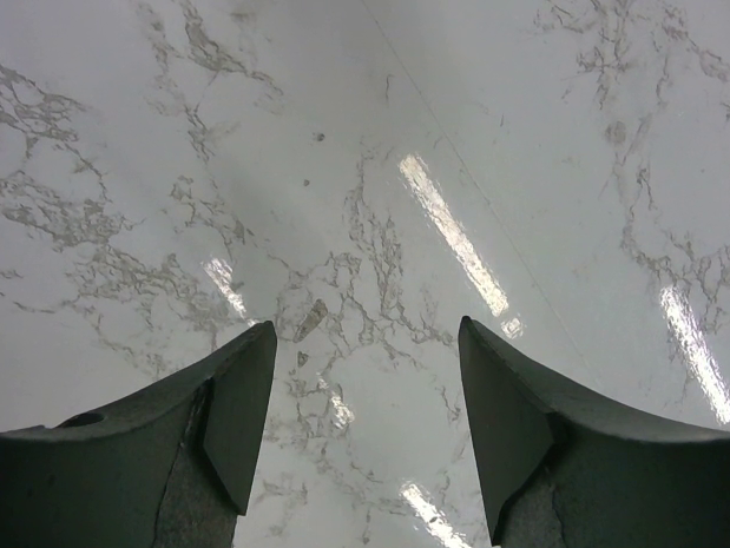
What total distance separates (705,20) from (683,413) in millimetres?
239

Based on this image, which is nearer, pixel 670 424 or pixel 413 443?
pixel 670 424

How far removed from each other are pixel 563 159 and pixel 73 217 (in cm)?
24.6

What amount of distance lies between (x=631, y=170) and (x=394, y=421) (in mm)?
196

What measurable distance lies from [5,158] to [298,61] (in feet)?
0.45

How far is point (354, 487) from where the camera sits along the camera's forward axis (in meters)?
0.27

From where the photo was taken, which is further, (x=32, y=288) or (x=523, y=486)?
(x=32, y=288)

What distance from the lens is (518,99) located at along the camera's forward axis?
0.23 meters

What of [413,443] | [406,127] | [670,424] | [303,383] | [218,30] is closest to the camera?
[670,424]

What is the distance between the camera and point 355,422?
0.861ft

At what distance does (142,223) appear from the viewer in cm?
21.8

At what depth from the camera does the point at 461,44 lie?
0.22 m

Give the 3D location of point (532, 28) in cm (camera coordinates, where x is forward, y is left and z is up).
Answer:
(22.8, -8.4, 12.2)

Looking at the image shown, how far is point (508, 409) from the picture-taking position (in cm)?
9.8

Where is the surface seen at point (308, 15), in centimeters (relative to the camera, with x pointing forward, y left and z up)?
(20.9, 2.6, 11.7)

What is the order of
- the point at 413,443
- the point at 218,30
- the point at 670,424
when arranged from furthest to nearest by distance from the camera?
the point at 413,443, the point at 218,30, the point at 670,424

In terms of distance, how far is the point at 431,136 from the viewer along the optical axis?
23.2 centimetres

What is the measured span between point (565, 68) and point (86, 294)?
264 millimetres

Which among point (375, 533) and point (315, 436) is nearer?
point (315, 436)

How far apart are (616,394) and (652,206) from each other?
119mm

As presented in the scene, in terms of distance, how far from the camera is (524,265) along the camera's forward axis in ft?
0.85

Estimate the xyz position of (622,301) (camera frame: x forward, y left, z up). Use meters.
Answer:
(0.275, -0.155, -0.016)

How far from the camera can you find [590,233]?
0.856 ft
